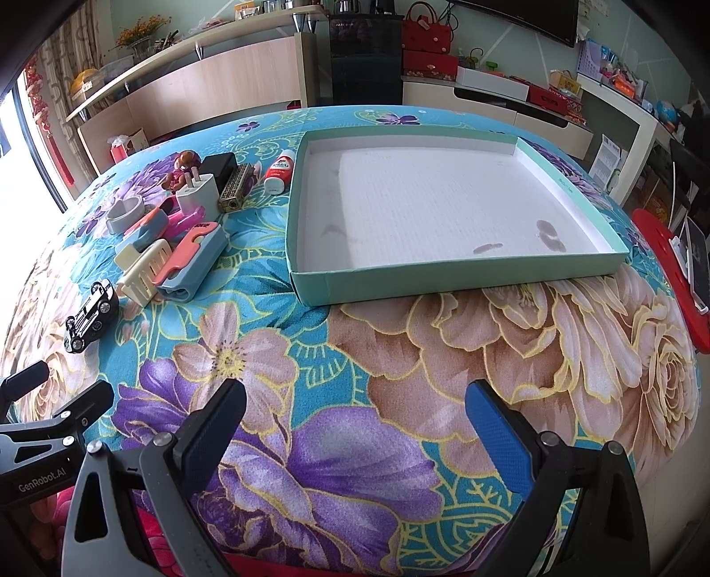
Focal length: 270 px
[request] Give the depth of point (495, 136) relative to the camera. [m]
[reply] Its depth is about 0.278 metres.
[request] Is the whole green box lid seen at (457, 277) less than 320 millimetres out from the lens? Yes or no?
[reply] yes
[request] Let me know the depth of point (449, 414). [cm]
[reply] The camera is 12.7 centimetres from point (449, 414).
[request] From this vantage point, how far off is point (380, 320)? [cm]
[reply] 16.2 centimetres, roughly.
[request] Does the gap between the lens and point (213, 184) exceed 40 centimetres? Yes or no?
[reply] no
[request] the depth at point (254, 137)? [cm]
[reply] Approximately 33.6 centimetres.
